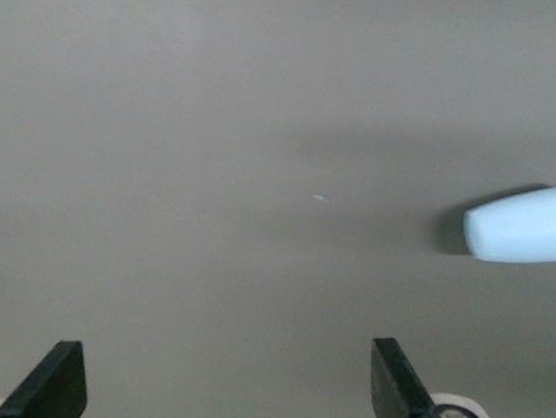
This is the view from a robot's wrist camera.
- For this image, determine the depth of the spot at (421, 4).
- The z-distance from the camera to the spot at (421, 4) is 18.8 inches.
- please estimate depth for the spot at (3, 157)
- As far as I can tell, the spot at (3, 157) is 20.6 inches from the camera.
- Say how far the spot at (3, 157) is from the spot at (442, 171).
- Between the spot at (3, 157) and the spot at (442, 171), the distance is 18.9 inches.
